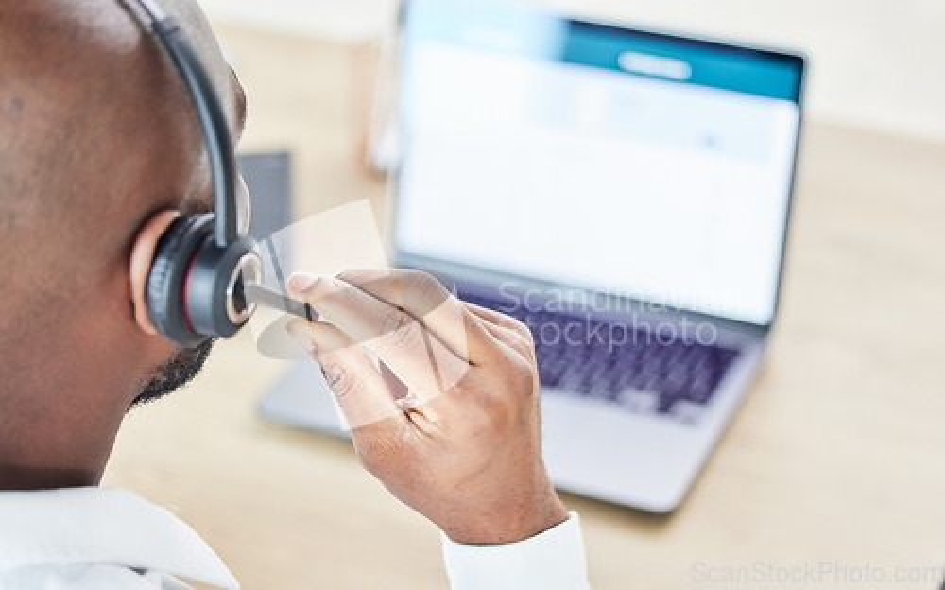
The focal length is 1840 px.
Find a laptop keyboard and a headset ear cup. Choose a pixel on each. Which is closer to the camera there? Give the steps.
Laptop keyboard: pixel (622, 362), depth ≈ 142.4 cm
Headset ear cup: pixel (176, 278), depth ≈ 90.7 cm
Compare the depths: 90.7 < 142.4
Closer: headset ear cup
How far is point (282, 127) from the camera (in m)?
1.836
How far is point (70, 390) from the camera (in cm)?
91.8
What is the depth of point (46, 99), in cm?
84.7
